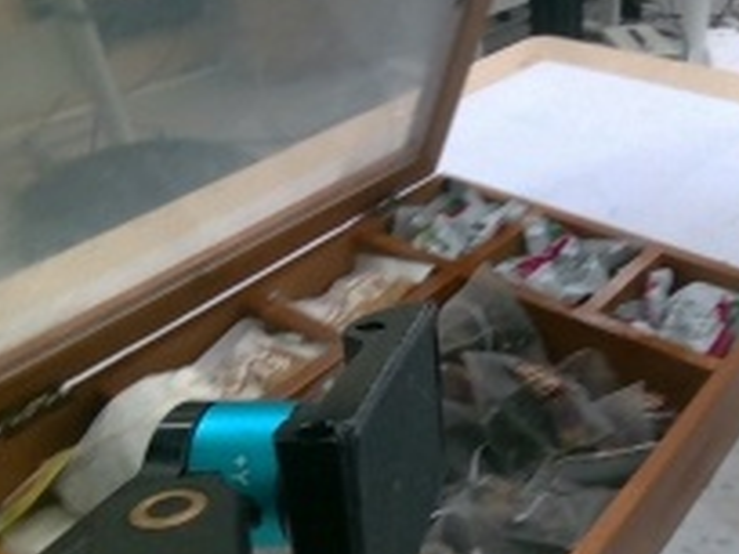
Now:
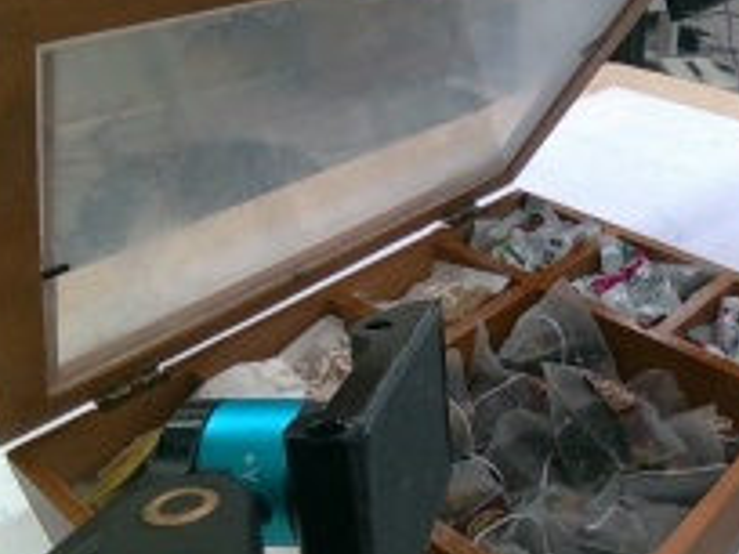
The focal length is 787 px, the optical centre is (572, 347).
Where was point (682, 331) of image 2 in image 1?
[609, 309]
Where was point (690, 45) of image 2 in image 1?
[632, 13]
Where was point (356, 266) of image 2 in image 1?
[275, 266]
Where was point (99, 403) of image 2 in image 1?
[0, 430]
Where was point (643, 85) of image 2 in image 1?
[574, 56]
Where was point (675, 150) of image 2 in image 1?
[608, 122]
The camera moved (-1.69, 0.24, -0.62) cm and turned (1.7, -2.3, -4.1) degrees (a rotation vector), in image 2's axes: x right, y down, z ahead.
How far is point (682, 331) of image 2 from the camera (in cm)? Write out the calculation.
Same point in image 1: (609, 309)
Lens distortion: small
With the camera's turn undone = (609, 309) rotated by (-1.7, 2.3, 4.1) degrees = (642, 336)
Shift in x = 642 - 682 = -40 px
Pixels from centre = 642 - 572 = 70 px
Depth = (focal length * move right - pixels from centre * move ahead) / shift = (787 * (-1.69) - 70 * (-0.62)) / (-40) = (-1330.03 - (-43.4)) / (-40) = -1286.63 / (-40) = 32.2 cm
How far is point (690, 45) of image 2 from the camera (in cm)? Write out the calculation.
Same point in image 1: (632, 13)
Lens distortion: small
With the camera's turn undone = (632, 13) rotated by (-1.7, 2.3, 4.1) degrees = (686, 45)
Shift in x = 686 - 690 = -4 px, too small to triangulate
Depth ~ 290.8 cm
